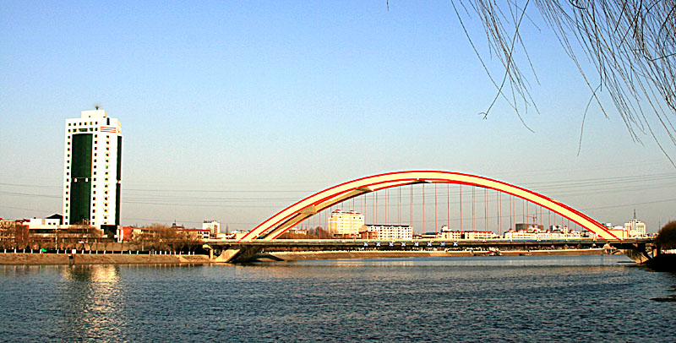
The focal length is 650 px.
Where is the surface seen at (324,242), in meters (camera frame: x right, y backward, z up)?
(-1.26, -62.81, -6.89)

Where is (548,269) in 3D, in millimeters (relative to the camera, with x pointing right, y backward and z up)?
(17856, -55094, -8337)

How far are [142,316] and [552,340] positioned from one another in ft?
46.6

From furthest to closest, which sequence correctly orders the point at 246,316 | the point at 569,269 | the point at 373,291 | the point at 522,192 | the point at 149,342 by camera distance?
1. the point at 522,192
2. the point at 569,269
3. the point at 373,291
4. the point at 246,316
5. the point at 149,342

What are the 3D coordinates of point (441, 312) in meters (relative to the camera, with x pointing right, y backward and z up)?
(3.96, -24.88, -5.38)

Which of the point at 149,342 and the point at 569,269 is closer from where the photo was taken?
the point at 149,342

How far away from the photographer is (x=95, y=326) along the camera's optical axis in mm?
21219

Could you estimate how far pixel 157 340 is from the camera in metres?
18.9

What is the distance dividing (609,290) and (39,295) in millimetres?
28067

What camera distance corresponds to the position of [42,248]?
222 ft

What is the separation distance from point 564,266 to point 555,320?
41.4 meters

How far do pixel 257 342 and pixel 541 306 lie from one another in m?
13.7

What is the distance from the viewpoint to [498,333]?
20.0 meters

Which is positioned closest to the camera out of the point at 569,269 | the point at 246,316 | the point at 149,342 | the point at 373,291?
the point at 149,342

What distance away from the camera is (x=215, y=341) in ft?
61.1

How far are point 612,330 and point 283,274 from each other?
103ft

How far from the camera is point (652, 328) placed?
67.5 feet

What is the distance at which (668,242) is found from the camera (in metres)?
58.1

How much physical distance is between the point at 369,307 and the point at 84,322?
427 inches

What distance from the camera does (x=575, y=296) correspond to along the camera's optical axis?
30953mm

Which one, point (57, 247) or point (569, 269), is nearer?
point (569, 269)

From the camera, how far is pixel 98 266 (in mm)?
58531

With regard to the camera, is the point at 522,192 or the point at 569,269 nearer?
the point at 569,269
